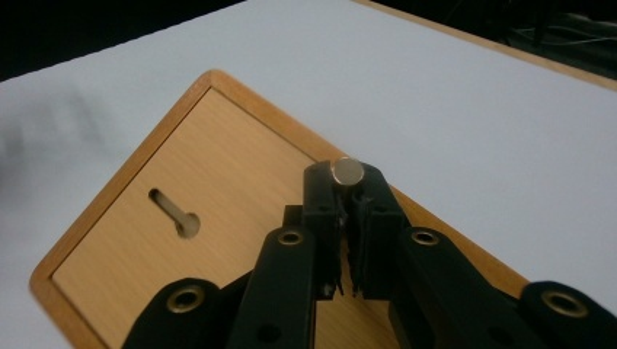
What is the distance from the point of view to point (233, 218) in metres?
0.101

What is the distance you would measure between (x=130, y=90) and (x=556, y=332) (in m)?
0.374

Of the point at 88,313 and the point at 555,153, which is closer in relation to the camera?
the point at 88,313

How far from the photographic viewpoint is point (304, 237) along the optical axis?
6.9cm

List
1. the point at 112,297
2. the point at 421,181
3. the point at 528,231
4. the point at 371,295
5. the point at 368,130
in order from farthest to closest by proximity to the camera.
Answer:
the point at 368,130
the point at 421,181
the point at 528,231
the point at 112,297
the point at 371,295

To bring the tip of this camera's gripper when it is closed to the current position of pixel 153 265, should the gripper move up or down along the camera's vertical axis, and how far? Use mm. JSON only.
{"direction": "down", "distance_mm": 23}

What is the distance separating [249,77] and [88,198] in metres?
0.183

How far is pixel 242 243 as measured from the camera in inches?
3.87

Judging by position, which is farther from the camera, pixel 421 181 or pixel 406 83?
pixel 406 83

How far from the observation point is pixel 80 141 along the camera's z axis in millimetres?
277

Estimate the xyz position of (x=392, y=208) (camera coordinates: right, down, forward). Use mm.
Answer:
(20, 8, 74)

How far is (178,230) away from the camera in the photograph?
0.103 metres

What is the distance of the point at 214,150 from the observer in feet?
0.389

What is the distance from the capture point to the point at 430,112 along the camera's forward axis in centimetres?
26.7

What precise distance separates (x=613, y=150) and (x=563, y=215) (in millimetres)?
80

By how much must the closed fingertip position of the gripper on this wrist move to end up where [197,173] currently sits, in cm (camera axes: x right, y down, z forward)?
(-4.8, -0.7, 0.0)

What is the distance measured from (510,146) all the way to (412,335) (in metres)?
0.221

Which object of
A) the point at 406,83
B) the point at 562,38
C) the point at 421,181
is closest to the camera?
the point at 421,181

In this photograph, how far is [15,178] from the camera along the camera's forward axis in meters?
0.252

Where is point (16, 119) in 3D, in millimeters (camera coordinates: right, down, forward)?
(-285, -53, 307)

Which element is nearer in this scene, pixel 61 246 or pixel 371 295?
pixel 371 295

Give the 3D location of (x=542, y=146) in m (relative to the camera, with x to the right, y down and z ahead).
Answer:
(0.172, -0.021, 0.231)

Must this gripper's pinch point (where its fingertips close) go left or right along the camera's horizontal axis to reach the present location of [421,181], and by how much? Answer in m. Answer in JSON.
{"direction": "right", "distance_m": 0.069}

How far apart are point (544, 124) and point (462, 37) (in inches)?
6.32

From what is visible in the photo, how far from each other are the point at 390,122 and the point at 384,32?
16.8 cm

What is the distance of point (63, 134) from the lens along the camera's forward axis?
0.940ft

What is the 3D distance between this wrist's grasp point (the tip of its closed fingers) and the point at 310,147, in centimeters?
1.8
